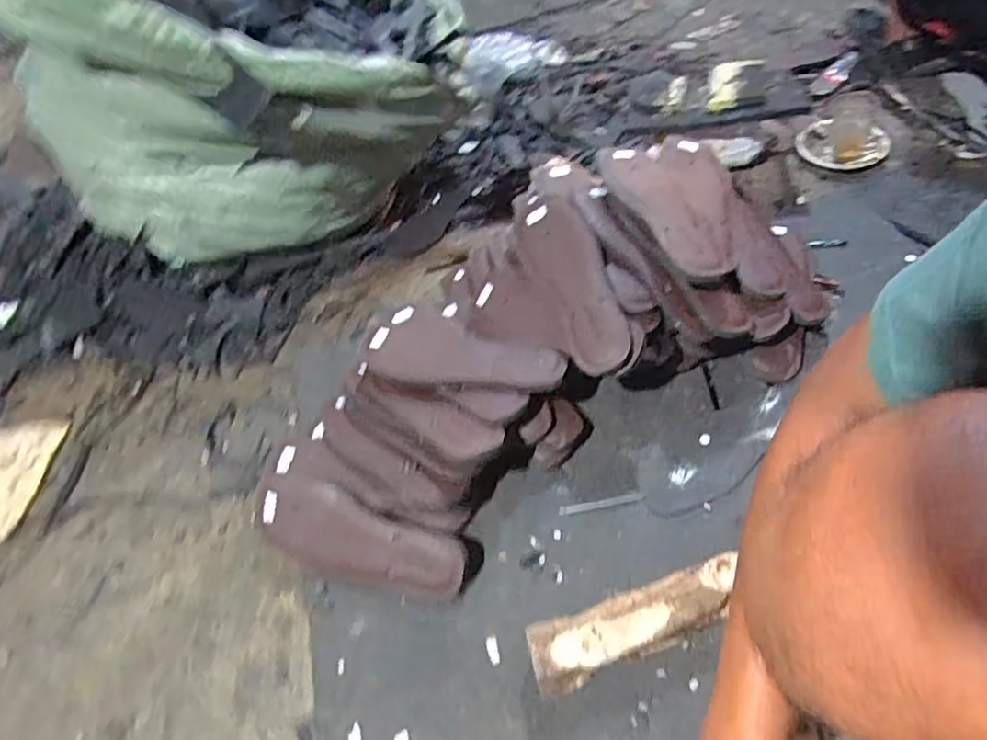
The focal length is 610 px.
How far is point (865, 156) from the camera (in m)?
1.020
